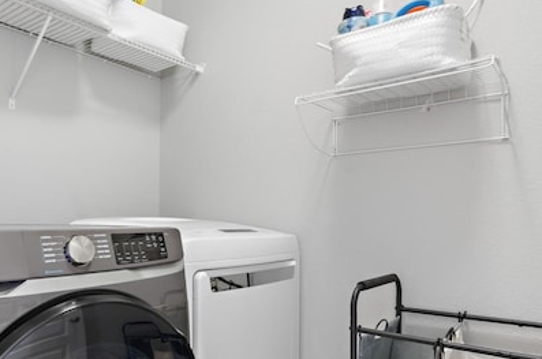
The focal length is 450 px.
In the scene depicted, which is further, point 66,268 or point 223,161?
point 223,161

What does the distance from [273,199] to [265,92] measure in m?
0.46

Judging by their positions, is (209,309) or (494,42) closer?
(209,309)

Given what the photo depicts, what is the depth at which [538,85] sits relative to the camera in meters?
1.42

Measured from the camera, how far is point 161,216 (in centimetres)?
221

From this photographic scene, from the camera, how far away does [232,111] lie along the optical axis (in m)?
2.03

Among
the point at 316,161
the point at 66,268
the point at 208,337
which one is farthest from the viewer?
the point at 316,161

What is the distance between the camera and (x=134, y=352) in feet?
3.18

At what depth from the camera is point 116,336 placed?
0.92 m

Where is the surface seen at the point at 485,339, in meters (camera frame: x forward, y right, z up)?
(1.42, 0.66, -0.50)

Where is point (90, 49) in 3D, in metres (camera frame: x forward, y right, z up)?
(1.88, -0.76, 0.54)

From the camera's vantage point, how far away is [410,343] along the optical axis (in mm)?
1408

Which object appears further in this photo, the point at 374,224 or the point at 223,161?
the point at 223,161

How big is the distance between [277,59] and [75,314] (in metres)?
1.39

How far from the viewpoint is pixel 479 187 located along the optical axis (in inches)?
58.2

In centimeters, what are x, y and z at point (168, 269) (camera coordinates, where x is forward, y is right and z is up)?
(111, -26, -23)

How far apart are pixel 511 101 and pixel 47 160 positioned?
5.35 feet

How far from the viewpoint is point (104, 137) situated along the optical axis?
6.44 ft

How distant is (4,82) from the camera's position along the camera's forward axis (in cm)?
161

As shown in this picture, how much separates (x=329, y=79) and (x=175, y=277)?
1024 mm

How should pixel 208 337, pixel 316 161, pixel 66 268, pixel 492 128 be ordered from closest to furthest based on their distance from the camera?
1. pixel 66 268
2. pixel 208 337
3. pixel 492 128
4. pixel 316 161

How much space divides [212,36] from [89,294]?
1.53 metres

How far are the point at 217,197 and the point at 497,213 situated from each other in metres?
1.10
